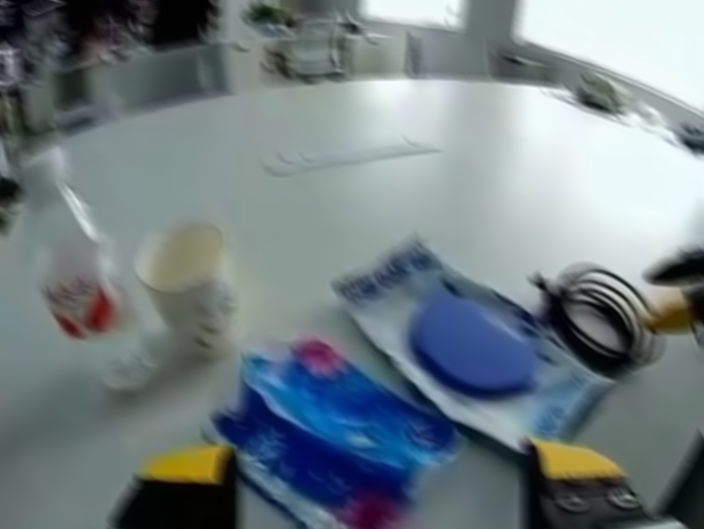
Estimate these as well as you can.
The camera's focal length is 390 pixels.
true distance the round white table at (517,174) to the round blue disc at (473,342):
399 millimetres
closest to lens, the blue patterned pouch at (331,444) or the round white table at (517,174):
the blue patterned pouch
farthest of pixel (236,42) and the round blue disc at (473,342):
pixel (236,42)
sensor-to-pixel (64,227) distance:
173 millimetres
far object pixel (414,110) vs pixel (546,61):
pixel (546,61)
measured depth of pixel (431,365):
266 millimetres
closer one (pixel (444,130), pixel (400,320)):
pixel (400,320)
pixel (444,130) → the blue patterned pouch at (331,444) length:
674 millimetres
